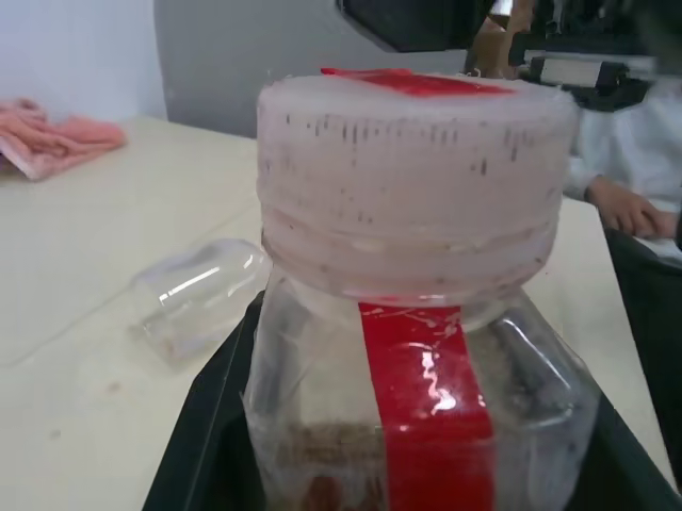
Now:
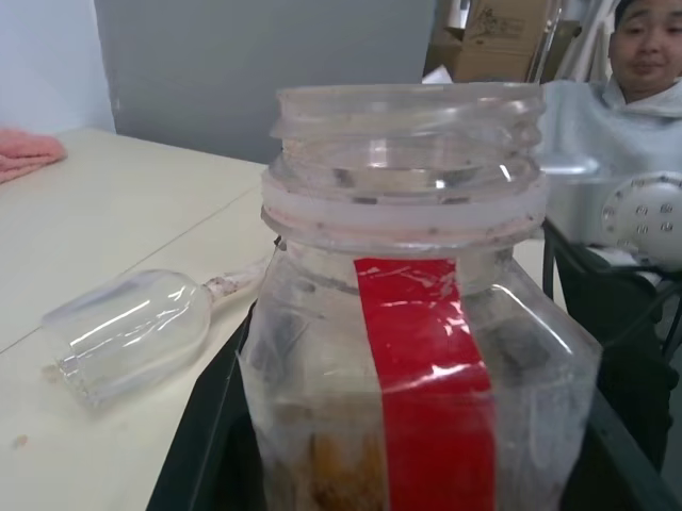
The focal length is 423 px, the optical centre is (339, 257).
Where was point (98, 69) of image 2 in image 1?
[152, 60]
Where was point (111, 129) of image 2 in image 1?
[163, 117]
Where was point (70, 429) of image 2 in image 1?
[155, 379]
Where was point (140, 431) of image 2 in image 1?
hidden
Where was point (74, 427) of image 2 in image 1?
[157, 378]
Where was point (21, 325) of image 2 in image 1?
[104, 290]
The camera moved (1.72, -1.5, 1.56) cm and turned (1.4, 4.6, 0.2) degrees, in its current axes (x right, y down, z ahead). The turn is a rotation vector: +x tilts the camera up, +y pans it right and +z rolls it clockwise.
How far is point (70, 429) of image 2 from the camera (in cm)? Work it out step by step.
In image 1: (155, 379)
Lens distortion: small
Corrected for the turn = (155, 379) rotated by (-1.4, -4.6, -0.2) degrees = (112, 396)
Parallax in x = 112 - 70 = 42 px
Pixels from centre = 112 - 339 = -227 px
Depth = (focal length * move right - pixels from centre * move ahead) / parallax = (423 * 1.72 - (-227) * 1.56) / 42 = (727.56 - (-354.12)) / 42 = 1081.68 / 42 = 25.8 cm
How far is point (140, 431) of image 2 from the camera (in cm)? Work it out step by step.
In image 1: hidden, so can't triangulate
Depth: about 25.4 cm
